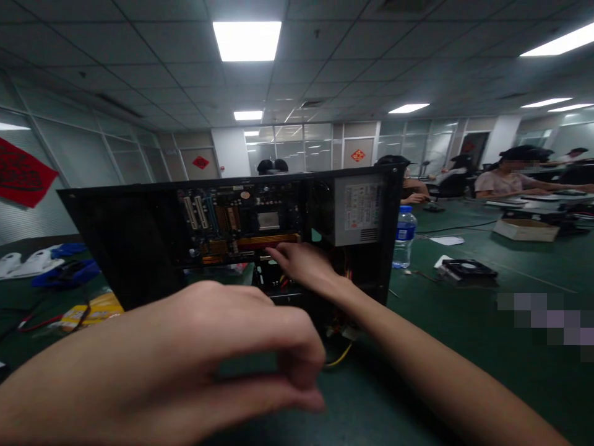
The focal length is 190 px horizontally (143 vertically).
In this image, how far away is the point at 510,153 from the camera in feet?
6.871

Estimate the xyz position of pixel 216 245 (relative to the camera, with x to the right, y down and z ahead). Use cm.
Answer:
(-17.5, 6.5, 40.3)

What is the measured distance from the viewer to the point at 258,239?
414 mm

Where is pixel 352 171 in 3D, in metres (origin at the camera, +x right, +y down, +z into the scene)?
(0.069, -0.087, 0.257)

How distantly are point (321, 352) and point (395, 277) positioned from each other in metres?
0.546

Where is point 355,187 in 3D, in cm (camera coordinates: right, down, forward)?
(7.8, -6.4, 27.3)

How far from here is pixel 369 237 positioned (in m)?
0.315

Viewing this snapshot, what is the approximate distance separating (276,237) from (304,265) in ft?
0.468

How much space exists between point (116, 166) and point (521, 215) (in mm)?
4967

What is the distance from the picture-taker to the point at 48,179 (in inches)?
79.77

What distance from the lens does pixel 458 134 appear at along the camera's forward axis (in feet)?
26.809

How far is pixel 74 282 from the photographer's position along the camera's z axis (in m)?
0.456

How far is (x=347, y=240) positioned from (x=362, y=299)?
0.349 feet

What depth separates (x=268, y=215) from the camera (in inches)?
16.07

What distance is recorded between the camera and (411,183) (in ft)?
5.257

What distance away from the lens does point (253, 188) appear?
0.385 metres
